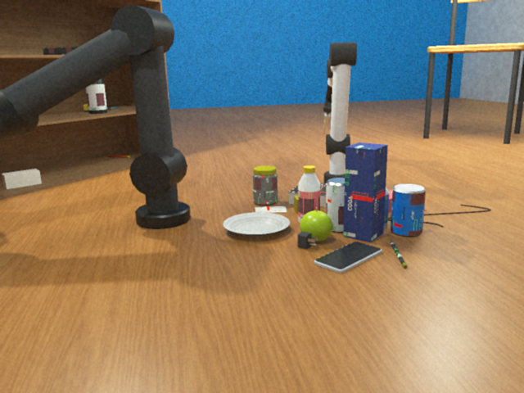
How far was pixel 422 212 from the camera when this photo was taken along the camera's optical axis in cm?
106.9

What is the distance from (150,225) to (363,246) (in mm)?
528

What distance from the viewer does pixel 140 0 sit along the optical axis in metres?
1.833

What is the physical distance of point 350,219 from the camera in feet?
3.507

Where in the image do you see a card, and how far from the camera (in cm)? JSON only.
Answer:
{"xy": [271, 210], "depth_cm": 130.2}

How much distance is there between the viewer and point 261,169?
1.334 meters

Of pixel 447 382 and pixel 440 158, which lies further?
pixel 440 158

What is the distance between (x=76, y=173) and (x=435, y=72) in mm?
4225

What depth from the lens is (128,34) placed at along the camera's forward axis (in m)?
1.060

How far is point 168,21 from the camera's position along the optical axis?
1.127m

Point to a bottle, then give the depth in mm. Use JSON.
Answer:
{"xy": [308, 192], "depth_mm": 1157}

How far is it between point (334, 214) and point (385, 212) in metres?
0.126

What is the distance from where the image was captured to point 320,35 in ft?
15.091

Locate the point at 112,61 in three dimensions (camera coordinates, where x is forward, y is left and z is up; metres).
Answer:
(1.064, 0.342, 0.308)

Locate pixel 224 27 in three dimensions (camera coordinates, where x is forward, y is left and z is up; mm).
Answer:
(4414, 353, 1604)

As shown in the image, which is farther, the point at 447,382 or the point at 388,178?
the point at 388,178

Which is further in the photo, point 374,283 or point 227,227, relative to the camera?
point 227,227

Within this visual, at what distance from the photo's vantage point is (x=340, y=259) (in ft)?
3.094

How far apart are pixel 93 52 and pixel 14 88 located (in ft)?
0.606
